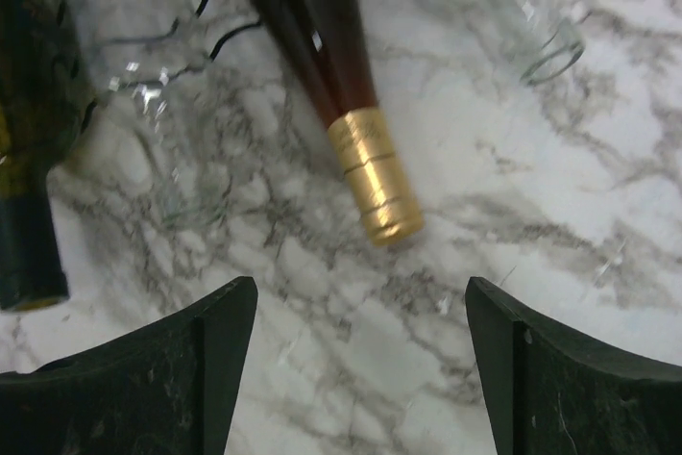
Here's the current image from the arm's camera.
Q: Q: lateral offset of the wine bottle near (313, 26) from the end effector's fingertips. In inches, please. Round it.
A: left 1 in
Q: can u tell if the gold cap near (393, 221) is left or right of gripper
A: right
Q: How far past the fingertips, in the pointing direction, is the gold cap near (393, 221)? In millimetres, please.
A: 46 mm
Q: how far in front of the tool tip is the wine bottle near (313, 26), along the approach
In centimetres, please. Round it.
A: 12 cm
